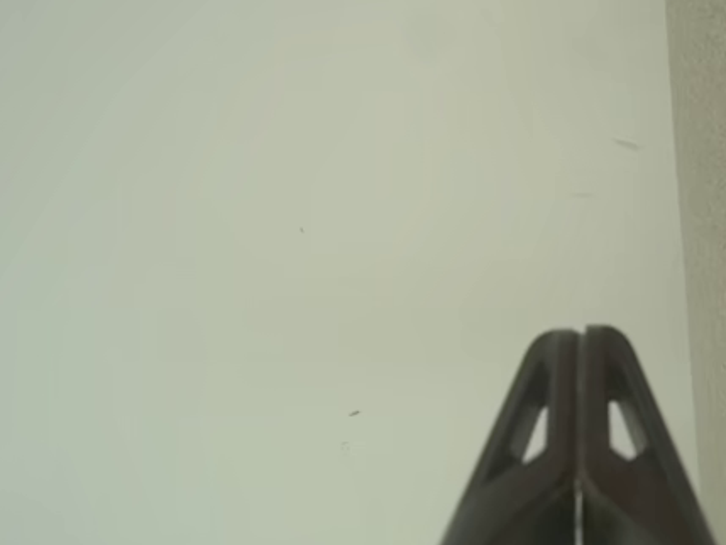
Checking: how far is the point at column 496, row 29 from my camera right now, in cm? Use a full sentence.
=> The point at column 496, row 29 appears at a camera distance of 47 centimetres.
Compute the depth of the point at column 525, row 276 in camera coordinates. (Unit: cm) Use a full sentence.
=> The range from the camera to the point at column 525, row 276 is 54 centimetres.
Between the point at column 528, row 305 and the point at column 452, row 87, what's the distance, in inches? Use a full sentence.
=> From the point at column 528, row 305 to the point at column 452, row 87 it is 6 inches.
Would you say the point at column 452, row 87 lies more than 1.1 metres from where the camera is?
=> No
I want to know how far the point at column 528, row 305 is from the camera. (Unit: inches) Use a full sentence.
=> The point at column 528, row 305 appears at a camera distance of 22 inches.
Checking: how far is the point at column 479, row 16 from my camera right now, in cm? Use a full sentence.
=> Relative to the camera, the point at column 479, row 16 sits at a depth of 47 centimetres.
